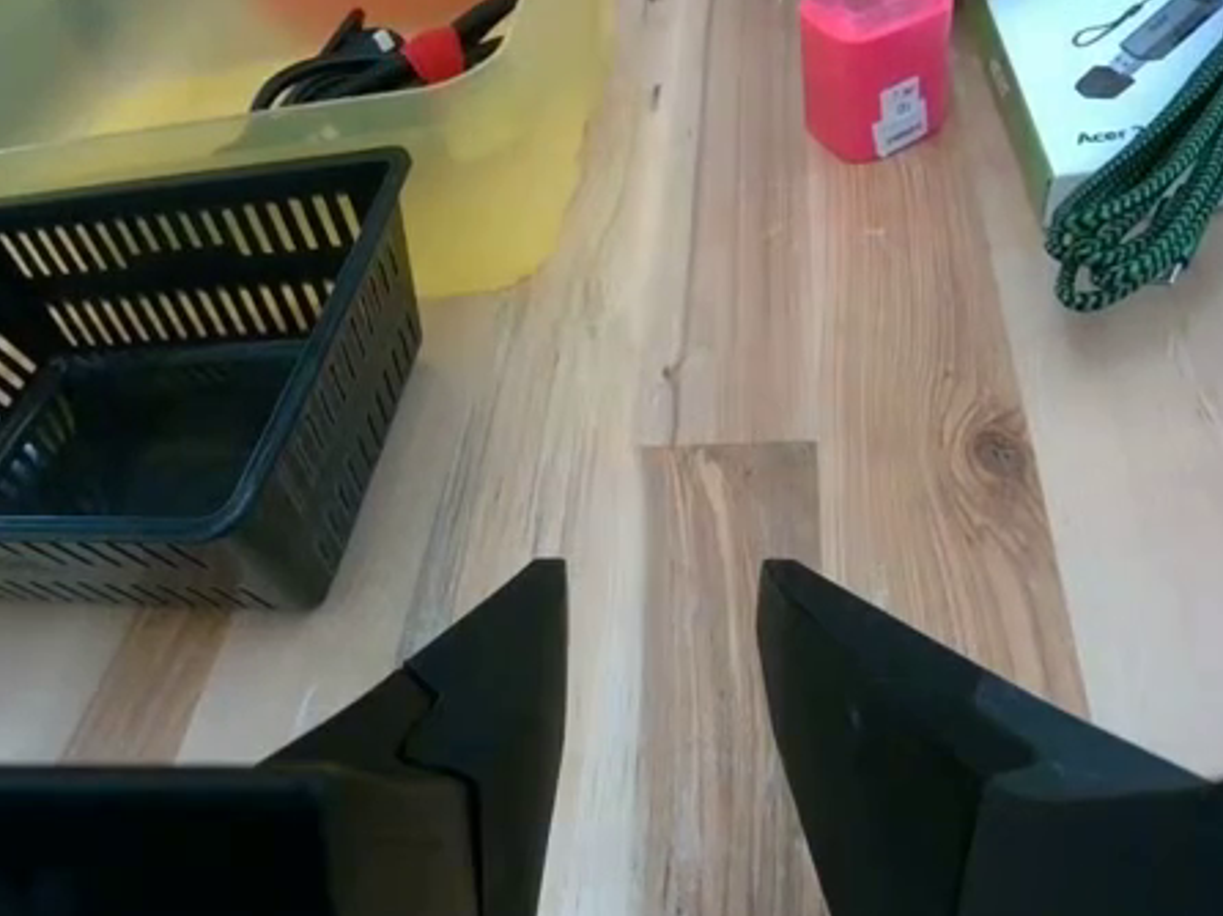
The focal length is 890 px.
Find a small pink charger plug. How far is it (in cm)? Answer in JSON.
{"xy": [876, 17], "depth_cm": 23.2}
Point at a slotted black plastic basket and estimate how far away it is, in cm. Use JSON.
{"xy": [72, 420], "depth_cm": 26.0}
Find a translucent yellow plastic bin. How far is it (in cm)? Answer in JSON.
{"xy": [78, 78], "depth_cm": 38.7}
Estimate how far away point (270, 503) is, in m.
0.156
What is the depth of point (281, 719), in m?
0.185
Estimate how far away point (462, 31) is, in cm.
30.2
